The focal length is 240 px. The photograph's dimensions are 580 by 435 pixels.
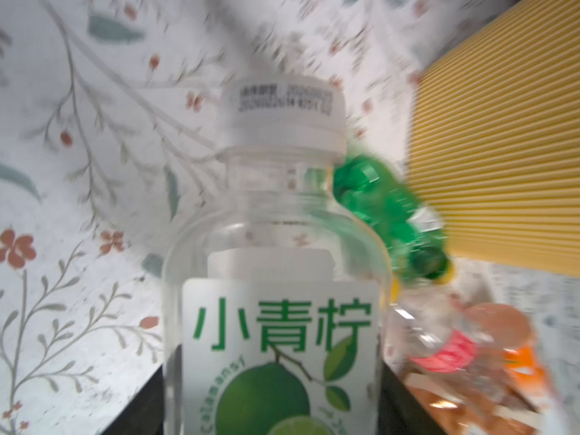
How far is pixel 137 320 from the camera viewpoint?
0.493ft

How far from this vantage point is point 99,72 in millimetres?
143

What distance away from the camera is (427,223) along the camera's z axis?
207 millimetres

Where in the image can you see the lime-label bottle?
(276, 323)

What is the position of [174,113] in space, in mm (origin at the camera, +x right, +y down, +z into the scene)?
(-80, -67, 162)

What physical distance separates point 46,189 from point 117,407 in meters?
0.132

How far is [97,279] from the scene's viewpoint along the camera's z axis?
0.141 m

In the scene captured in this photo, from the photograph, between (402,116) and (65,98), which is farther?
(402,116)

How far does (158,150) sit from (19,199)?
0.078 m

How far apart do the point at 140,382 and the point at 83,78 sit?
182 mm

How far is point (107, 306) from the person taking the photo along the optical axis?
0.143 metres

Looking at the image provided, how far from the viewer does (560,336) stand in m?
0.399

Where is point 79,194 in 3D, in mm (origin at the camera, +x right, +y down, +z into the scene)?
(-128, -13, 138)

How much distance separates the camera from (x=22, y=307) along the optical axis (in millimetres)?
125

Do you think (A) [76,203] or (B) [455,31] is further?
(B) [455,31]

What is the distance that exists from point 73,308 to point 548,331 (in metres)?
0.566

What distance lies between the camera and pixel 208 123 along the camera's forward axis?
0.172 meters

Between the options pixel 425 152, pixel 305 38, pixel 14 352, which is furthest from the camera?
pixel 425 152
